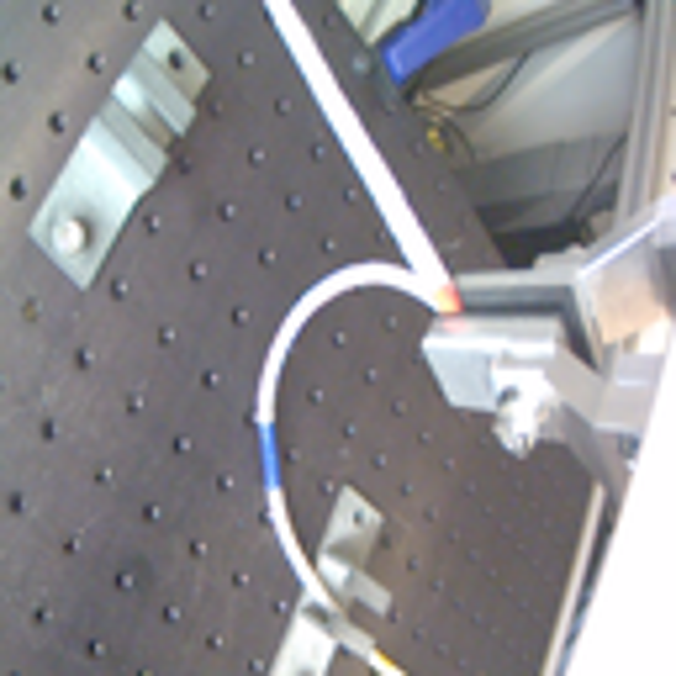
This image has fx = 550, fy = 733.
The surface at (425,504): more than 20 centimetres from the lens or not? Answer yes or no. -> yes
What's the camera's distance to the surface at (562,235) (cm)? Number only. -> 109.3
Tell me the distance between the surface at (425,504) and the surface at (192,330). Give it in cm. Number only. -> 16.2
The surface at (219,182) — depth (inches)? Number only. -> 9.4
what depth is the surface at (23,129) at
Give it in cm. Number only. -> 18.7
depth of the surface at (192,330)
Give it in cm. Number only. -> 23.2
